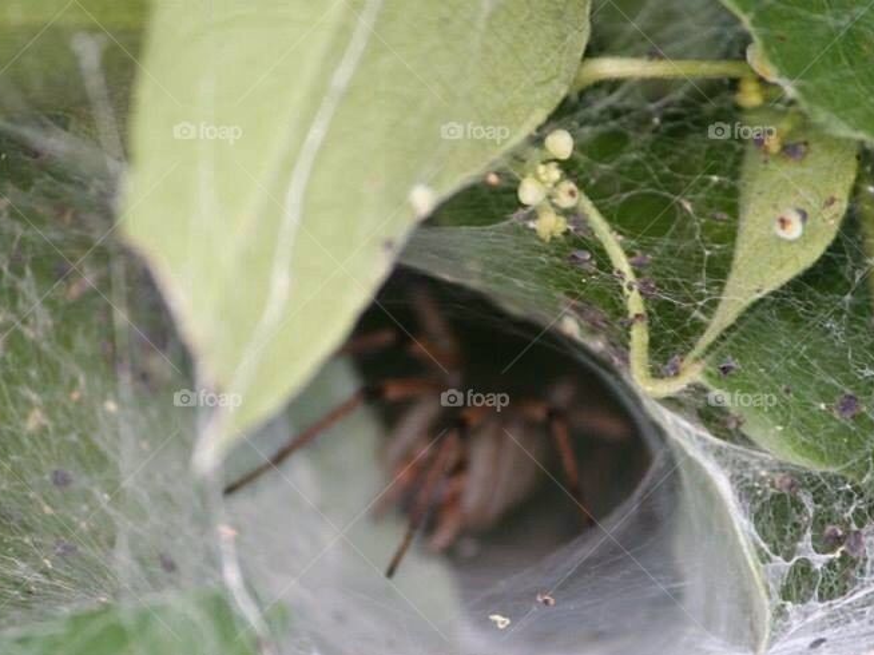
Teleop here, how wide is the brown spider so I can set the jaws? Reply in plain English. The true width of the brown spider is 1.0in.
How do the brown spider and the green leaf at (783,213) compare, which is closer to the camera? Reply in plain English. In the comparison between the brown spider and the green leaf at (783,213), the closer to the camera is the green leaf.
